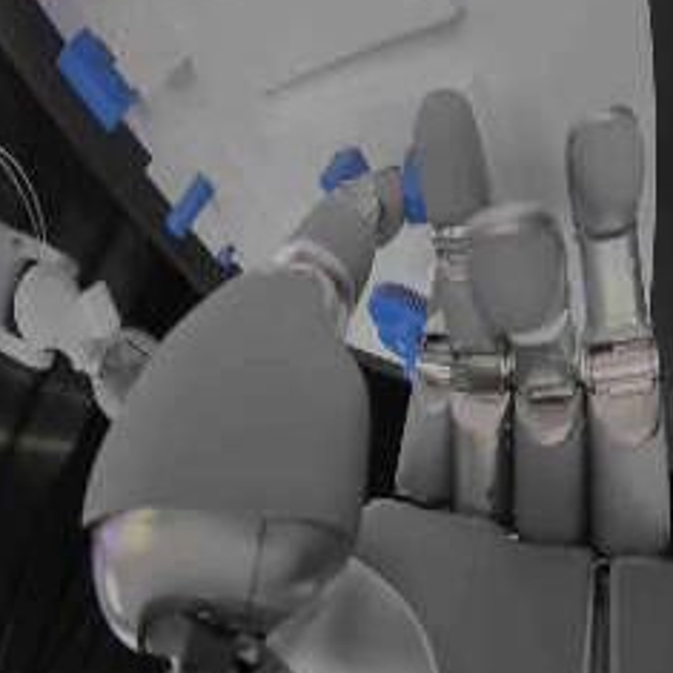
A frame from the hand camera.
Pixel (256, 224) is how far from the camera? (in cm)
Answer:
Roughly 26.9 cm.
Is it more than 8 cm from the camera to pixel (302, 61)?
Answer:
yes
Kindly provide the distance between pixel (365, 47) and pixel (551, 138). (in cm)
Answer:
About 6.6 cm, straight-line.
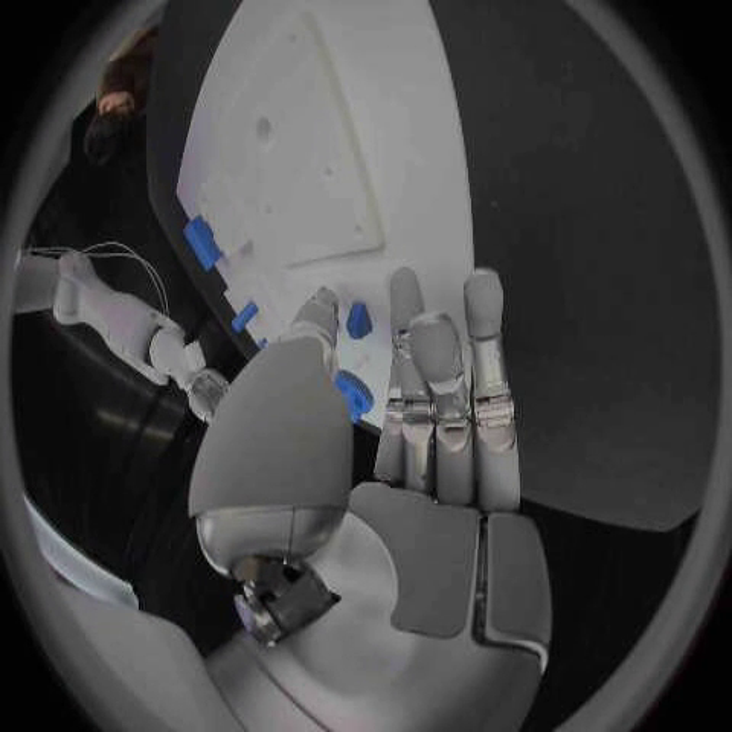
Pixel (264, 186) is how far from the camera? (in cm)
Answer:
Roughly 12.1 cm.
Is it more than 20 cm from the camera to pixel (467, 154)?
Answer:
no
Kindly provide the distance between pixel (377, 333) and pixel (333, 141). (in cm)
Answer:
About 11.6 cm, straight-line.
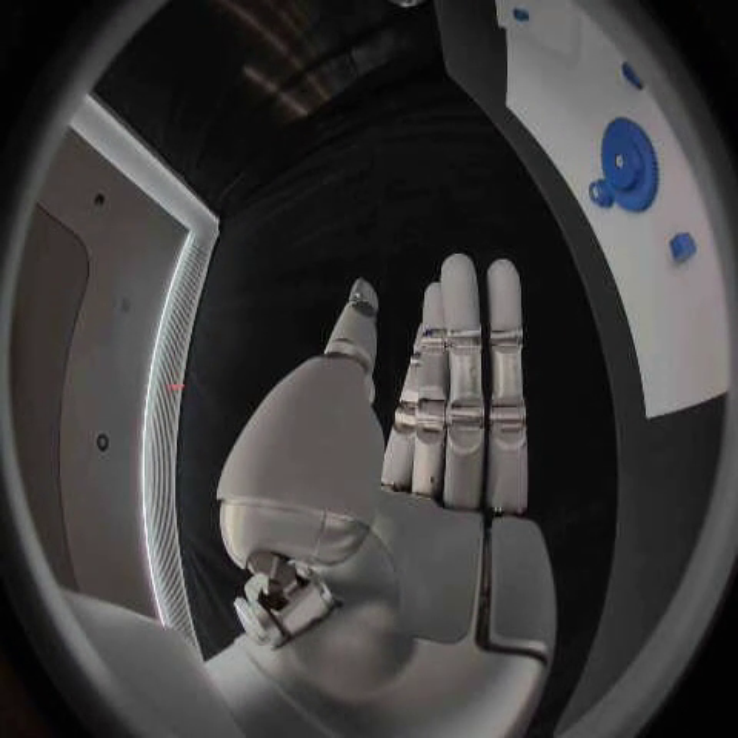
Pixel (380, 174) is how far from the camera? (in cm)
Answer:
Roughly 74.8 cm.
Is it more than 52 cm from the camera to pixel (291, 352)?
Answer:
yes
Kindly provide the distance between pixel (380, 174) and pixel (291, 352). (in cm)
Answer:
About 71.1 cm, straight-line.
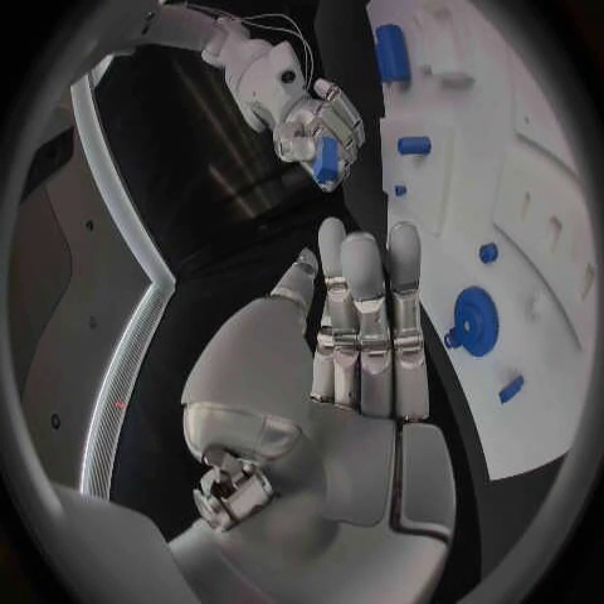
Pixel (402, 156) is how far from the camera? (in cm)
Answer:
Roughly 18.4 cm.
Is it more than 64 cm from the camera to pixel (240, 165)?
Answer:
yes
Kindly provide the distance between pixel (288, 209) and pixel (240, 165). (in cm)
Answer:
About 42.6 cm, straight-line.
